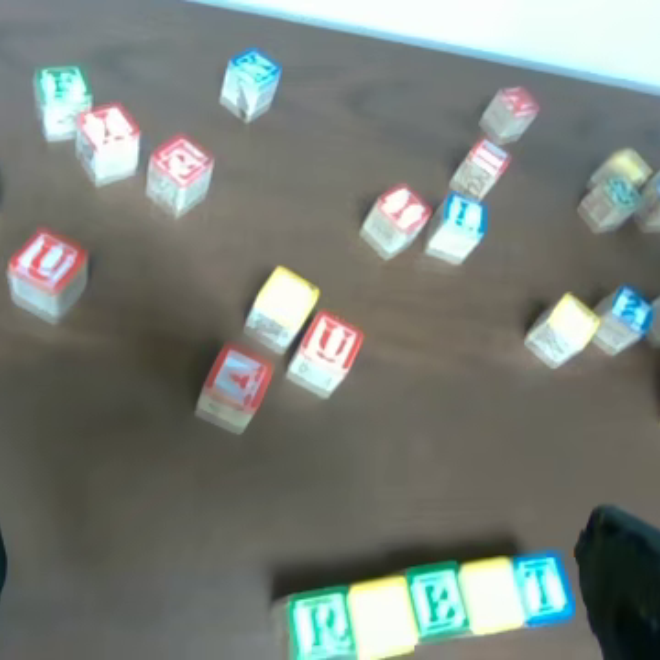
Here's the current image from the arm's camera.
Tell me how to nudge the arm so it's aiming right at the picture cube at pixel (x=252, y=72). Go 2.6 centimeters to the left and 5.1 centimeters up.
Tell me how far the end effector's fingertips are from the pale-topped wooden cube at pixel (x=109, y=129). 34.0 centimeters away.
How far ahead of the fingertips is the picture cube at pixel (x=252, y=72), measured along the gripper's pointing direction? About 40.4 centimeters.
